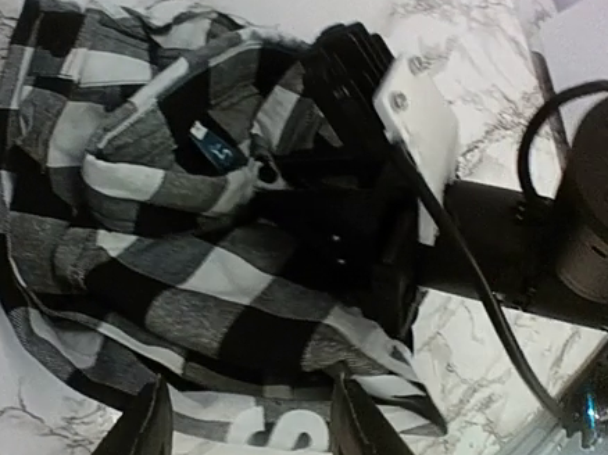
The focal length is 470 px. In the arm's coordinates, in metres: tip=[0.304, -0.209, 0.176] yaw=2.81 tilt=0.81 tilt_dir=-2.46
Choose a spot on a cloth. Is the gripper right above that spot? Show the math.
Cloth: pixel (135, 272)
Where the gripper would land: (135, 341)
Offset right in the image ≈ 0.006 m
Offset up in the image ≈ 0.029 m
Image right, in the arm's axes = (cos(yaw), sin(yaw)) = (cos(2.81), sin(2.81)) = (-0.946, 0.326)
Image up, in the arm's axes = (-sin(yaw), cos(yaw)) = (-0.326, -0.946)
Move = offset right · image right + offset up · image up = 0.006 · (-0.946, 0.326) + 0.029 · (-0.326, -0.946) = (-0.015, -0.025) m
New position = tip + move = (0.304, -0.209) + (-0.015, -0.025) = (0.289, -0.234) m
Length of the move = √((-0.015)² + (-0.025)²) = 0.029 m
Lined up (within 0.02 m)? 0.029 ≥ 0.02, so no
